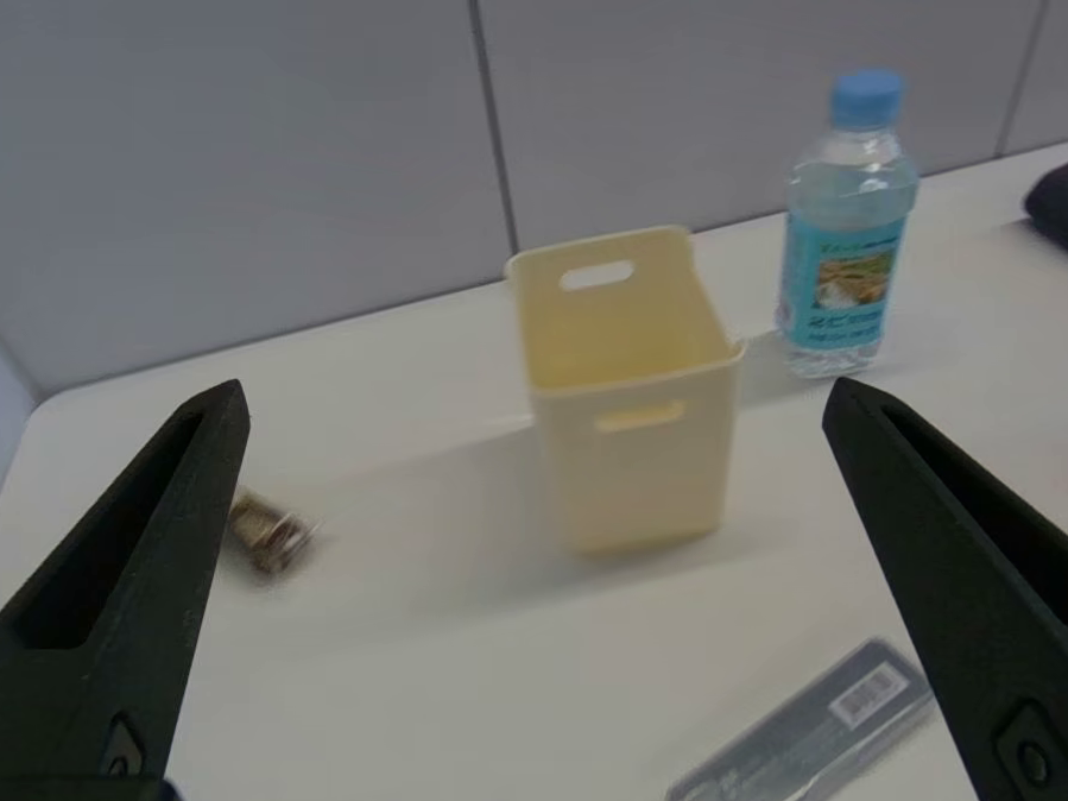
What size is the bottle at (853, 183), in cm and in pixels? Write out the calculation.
Physical size ≈ 17.7 cm
Endpoints: (807, 377), (880, 71)
Apparent size = √((880 − 807)² + (377 − 71)²) = 315 px
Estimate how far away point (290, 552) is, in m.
0.44
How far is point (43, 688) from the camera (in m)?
0.07
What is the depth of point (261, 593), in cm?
44.1
